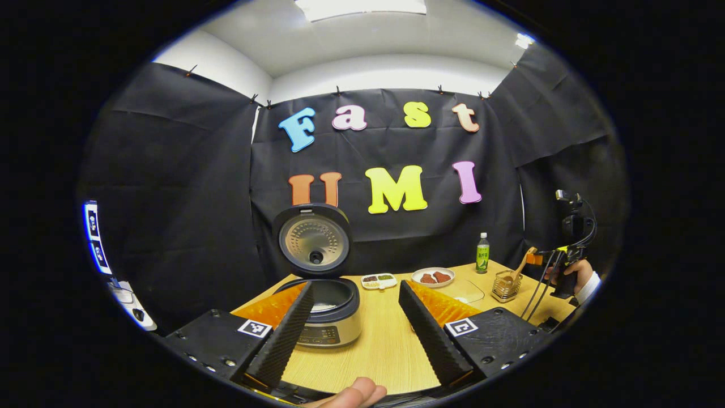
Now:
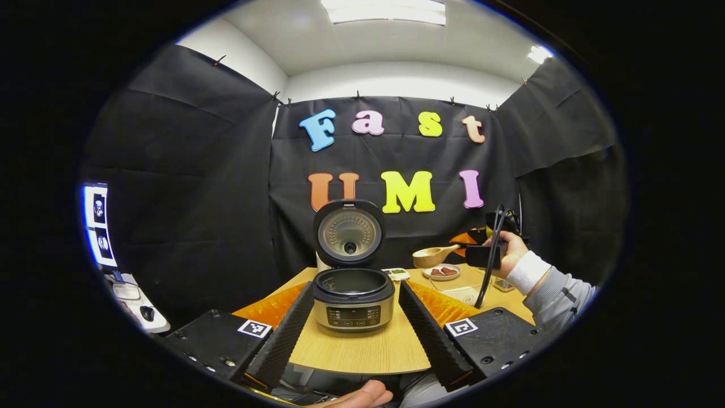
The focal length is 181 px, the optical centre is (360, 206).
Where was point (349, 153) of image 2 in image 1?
[331, 152]
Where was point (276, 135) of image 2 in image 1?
[256, 139]
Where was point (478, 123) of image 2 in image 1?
[470, 111]
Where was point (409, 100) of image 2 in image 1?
[392, 91]
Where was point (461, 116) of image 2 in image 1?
[451, 104]
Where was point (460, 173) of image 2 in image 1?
[453, 166]
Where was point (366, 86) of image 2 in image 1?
[348, 81]
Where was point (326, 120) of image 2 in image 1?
[305, 119]
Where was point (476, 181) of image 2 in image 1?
[472, 173]
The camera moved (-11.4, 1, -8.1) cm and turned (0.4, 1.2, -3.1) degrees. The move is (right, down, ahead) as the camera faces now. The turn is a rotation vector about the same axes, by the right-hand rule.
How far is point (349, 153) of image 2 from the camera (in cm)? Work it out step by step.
Same point in image 1: (331, 152)
Lens distortion: too large to triangulate
Depth by eye ≈ 112.1 cm
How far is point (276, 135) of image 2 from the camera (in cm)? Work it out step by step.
Same point in image 1: (256, 139)
Lens distortion: too large to triangulate
Depth by eye ≈ 110.1 cm
